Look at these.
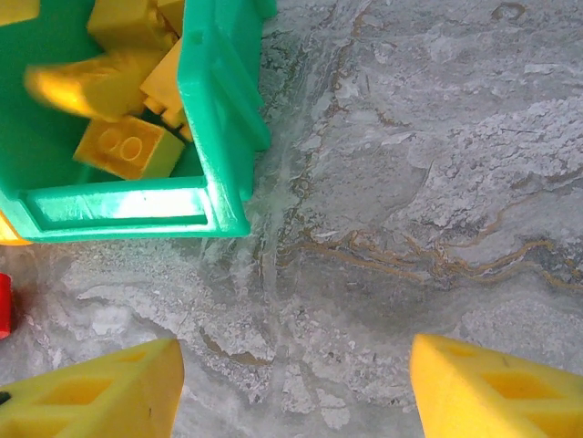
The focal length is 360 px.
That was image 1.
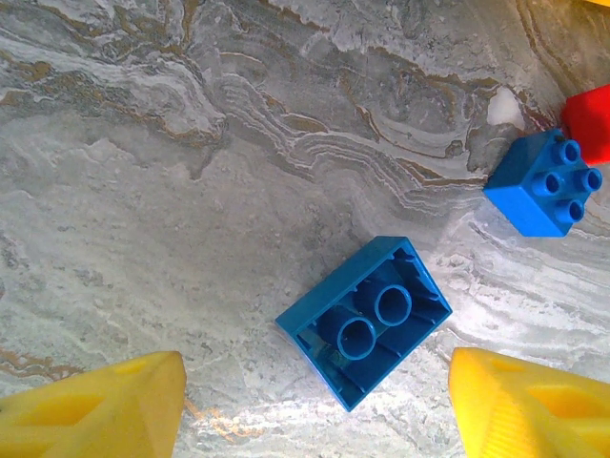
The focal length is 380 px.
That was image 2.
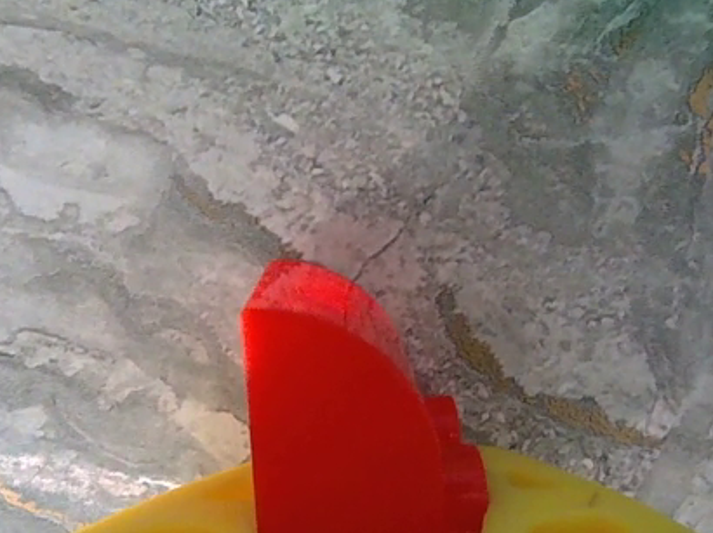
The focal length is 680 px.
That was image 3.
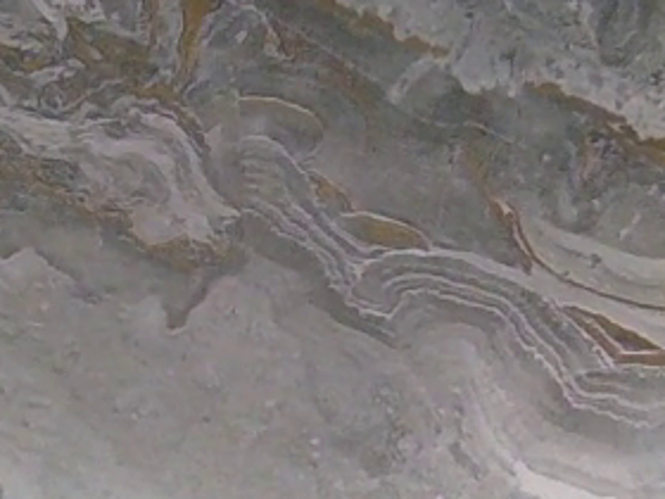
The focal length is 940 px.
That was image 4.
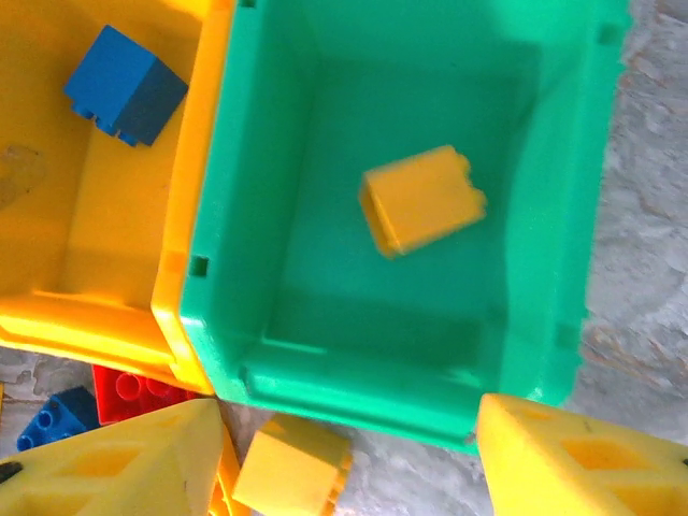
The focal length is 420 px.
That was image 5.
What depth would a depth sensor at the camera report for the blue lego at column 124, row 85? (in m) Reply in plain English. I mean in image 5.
The blue lego at column 124, row 85 sits about 0.192 m away.
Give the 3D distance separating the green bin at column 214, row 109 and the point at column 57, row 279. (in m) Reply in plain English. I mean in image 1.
Estimated: 0.157 m.
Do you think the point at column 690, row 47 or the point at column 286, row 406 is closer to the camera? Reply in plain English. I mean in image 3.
The point at column 286, row 406, by the look of it.
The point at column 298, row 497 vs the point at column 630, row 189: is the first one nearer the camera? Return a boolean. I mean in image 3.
true
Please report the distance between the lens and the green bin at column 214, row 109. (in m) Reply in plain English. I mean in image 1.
Approximately 0.124 m.
